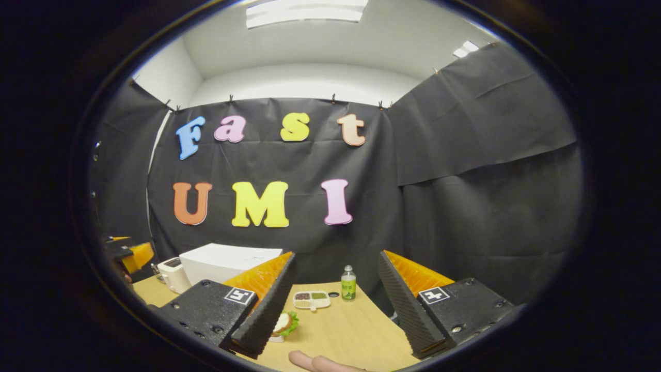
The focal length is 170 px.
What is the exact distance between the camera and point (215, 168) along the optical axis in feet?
2.771

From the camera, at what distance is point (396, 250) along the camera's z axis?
924mm

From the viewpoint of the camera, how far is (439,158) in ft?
2.302

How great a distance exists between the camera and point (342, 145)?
102.8 cm

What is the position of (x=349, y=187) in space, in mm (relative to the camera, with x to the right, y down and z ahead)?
(99, -13, 972)

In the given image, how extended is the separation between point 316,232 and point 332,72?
6.469 feet

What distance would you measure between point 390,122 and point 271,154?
91.8 cm

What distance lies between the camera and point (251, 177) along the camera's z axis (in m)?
0.909

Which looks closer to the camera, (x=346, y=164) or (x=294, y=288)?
(x=294, y=288)

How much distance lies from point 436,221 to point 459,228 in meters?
0.151

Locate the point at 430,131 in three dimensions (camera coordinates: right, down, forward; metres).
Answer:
(0.543, -0.362, 0.745)

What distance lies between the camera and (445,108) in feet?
1.997

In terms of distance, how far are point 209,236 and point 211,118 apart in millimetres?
929

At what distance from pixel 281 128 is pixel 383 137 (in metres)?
0.713

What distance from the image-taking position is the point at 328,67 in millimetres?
1540

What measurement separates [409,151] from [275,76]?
1659 mm

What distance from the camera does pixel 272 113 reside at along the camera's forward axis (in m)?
1.003

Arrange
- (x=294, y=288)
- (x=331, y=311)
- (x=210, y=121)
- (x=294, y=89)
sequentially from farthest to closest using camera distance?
1. (x=294, y=89)
2. (x=210, y=121)
3. (x=294, y=288)
4. (x=331, y=311)

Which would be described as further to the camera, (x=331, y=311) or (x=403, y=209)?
(x=403, y=209)

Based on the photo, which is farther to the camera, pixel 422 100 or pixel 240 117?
pixel 240 117

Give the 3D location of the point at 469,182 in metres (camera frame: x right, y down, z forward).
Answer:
(0.588, -0.035, 0.530)

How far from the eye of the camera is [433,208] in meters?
0.734

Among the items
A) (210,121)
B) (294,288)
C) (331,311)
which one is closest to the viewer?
(331,311)
